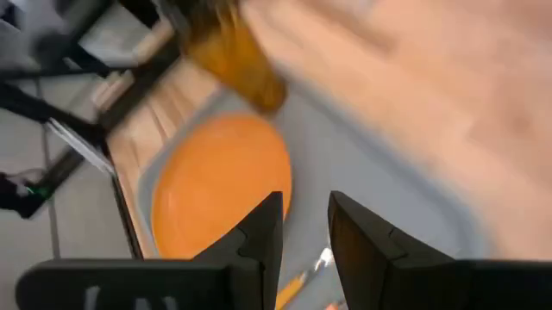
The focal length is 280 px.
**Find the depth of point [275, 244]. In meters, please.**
0.077 meters

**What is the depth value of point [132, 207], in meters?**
0.529 meters

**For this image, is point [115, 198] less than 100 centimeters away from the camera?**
yes

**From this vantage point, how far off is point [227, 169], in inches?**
17.2 inches

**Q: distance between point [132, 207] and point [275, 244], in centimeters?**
53.5 centimeters

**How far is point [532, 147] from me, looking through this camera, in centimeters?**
27.8 centimeters

